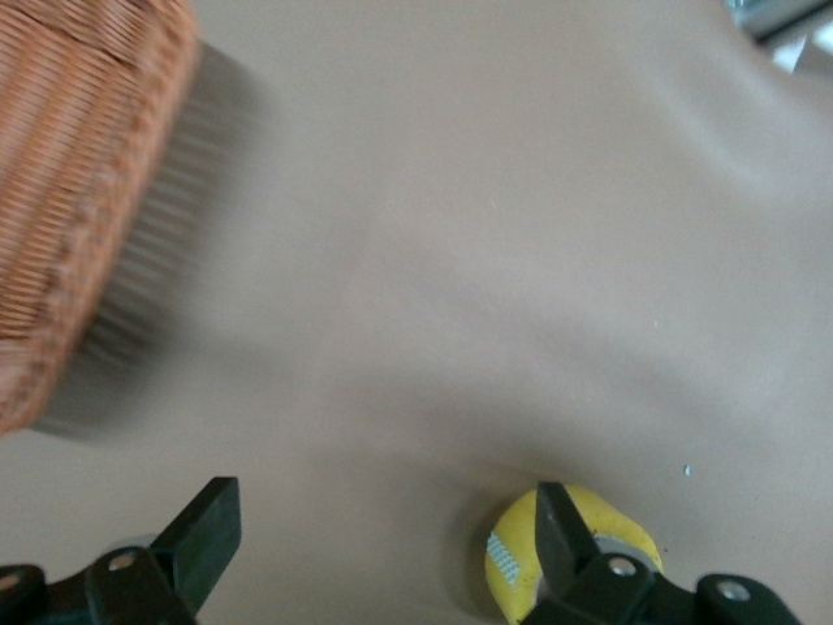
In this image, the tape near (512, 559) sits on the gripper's right.
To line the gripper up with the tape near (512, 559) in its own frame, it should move 69 millimetres right and 106 millimetres down.
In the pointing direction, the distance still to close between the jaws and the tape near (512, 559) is 149 millimetres.
